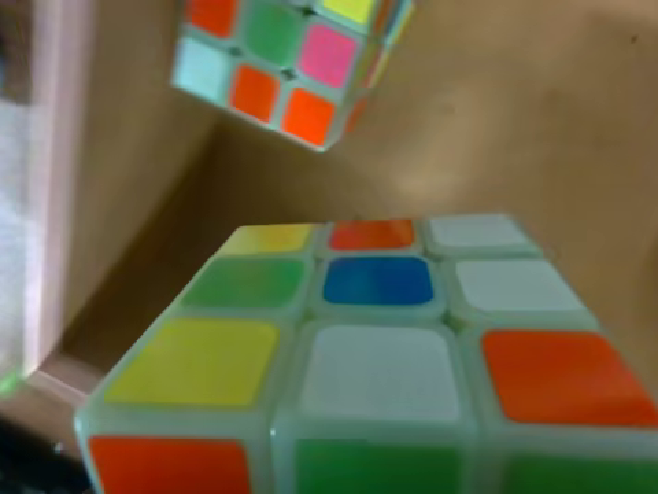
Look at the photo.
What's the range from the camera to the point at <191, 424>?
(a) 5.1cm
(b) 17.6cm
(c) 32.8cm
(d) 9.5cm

a

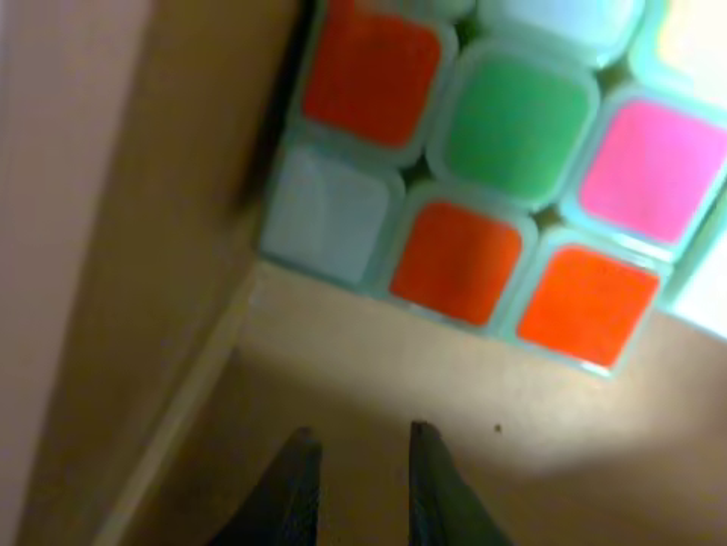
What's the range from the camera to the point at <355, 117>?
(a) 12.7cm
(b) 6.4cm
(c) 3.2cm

b

